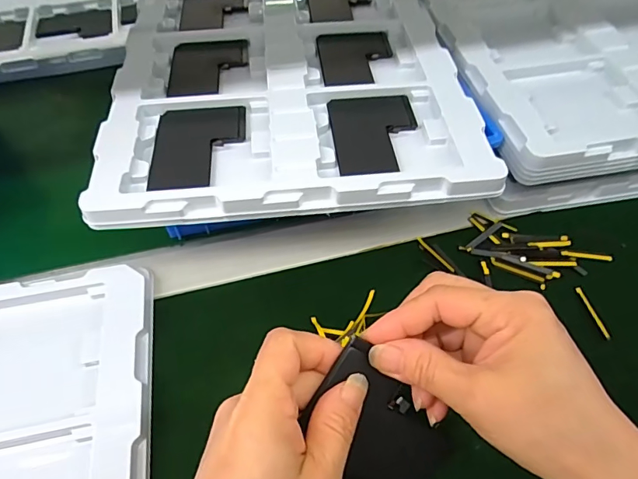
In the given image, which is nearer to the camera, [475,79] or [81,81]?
[475,79]

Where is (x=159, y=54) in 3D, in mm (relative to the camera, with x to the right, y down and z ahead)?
(-141, -164, 388)

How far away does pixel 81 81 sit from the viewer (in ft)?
1.63

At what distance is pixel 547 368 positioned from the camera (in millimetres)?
182

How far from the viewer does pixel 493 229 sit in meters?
0.36

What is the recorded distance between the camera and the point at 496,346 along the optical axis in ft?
0.64

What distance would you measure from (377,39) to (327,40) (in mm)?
46

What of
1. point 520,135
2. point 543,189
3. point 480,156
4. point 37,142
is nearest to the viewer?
point 480,156

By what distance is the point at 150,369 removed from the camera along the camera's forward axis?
0.29 m

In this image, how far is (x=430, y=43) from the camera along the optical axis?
0.39 meters

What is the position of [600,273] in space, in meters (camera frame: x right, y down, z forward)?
(0.213, 0.026, 0.333)

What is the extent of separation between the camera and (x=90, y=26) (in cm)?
53.3

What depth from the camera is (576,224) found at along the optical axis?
1.194 ft

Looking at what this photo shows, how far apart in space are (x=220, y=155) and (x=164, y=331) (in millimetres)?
134

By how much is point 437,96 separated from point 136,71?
0.812ft

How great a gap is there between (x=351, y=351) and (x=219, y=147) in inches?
7.34

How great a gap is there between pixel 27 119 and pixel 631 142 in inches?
22.73

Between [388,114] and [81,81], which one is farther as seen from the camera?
[81,81]

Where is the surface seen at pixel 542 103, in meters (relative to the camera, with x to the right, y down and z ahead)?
(0.185, -0.112, 0.363)

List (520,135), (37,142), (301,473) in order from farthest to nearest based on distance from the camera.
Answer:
(37,142) > (520,135) > (301,473)

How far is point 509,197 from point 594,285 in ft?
0.30

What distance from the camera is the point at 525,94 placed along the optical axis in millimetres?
366
